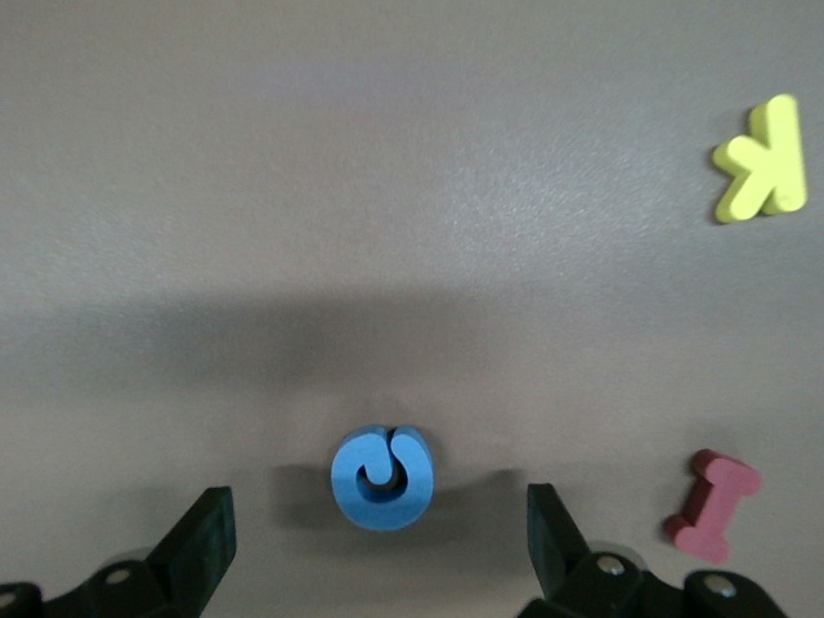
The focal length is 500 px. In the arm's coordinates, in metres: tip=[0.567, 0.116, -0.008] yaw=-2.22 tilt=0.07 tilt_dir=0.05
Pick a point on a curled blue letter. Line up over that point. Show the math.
Curled blue letter: at (383, 478)
Where the gripper would land: (382, 492)
Error right in the image ≈ 0.001 m
Error up in the image ≈ 0.010 m
Image right, in the arm's axes = (cos(yaw), sin(yaw)) = (cos(-2.22), sin(-2.22)) = (-0.605, -0.797)
Image up, in the arm's axes = (-sin(yaw), cos(yaw)) = (0.797, -0.605)
Move = error right * image right + error up * image up = 0.001 * (-0.605, -0.797) + 0.010 * (0.797, -0.605) = (0.007, -0.007) m
Goal = tip + move = (0.567, 0.116) + (0.007, -0.007) = (0.574, 0.109) m
Distance to move = sqrt(0.007^2 + (-0.007)^2) = 0.010 m
Already lined up (within 0.02 m)? 0.010 < 0.02, so yes
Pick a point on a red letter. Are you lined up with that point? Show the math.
Red letter: at (711, 504)
Where the gripper would land: (382, 492)
Error right in the image ≈ 0.101 m
Error up in the image ≈ 0.000 m
Image right, in the arm's axes = (cos(yaw), sin(yaw)) = (cos(-2.22), sin(-2.22)) = (-0.605, -0.797)
Image up, in the arm's axes = (-sin(yaw), cos(yaw)) = (0.797, -0.605)
Move = error right * image right + error up * image up = 0.101 * (-0.605, -0.797) + 0.000 * (0.797, -0.605) = (-0.061, -0.080) m
Goal = tip + move = (0.567, 0.116) + (-0.061, -0.080) = (0.506, 0.036) m
Distance to move = sqrt((-0.061)^2 + (-0.080)^2) = 0.101 m
Lined up (within 0.02 m)? 0.101 >= 0.02, so no
